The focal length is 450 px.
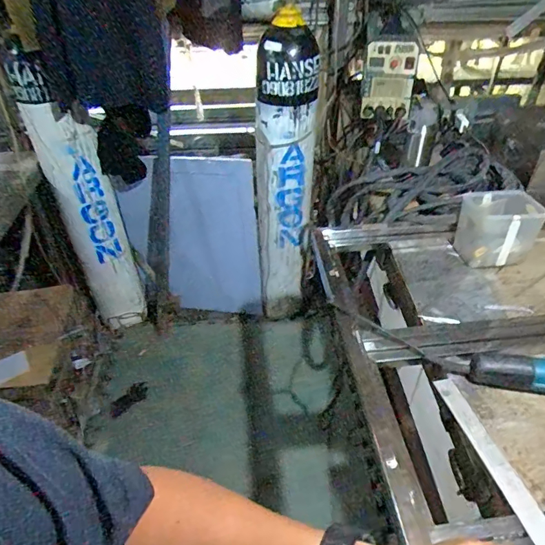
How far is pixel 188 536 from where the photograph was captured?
1.096ft

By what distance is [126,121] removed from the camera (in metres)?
1.666

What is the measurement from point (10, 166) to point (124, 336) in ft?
2.638

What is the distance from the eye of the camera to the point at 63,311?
1.955 metres

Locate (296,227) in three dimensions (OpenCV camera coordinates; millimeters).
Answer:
(95, -176, 1772)

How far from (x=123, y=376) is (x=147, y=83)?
45.68 inches

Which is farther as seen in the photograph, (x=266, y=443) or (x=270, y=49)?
(x=266, y=443)

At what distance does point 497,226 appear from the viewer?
107.9 centimetres

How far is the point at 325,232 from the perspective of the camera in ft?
3.948

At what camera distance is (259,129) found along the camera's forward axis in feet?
5.092

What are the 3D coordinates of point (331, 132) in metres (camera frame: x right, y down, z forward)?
(0.230, -0.544, 1.753)

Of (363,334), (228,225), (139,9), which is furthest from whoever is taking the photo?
(228,225)

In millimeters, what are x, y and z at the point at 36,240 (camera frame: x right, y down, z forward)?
(-963, -131, 1848)

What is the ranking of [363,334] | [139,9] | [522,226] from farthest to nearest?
[139,9]
[522,226]
[363,334]

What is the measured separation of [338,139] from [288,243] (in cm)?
45.2

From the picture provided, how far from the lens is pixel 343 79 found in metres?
1.602

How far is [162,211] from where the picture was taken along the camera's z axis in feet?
5.876

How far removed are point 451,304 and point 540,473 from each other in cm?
40.8

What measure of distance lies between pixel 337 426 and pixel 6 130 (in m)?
1.641

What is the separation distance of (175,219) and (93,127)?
0.445 metres

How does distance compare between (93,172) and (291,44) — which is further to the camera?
(93,172)

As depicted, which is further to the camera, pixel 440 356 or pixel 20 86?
pixel 20 86

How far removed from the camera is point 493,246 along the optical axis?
43.43 inches
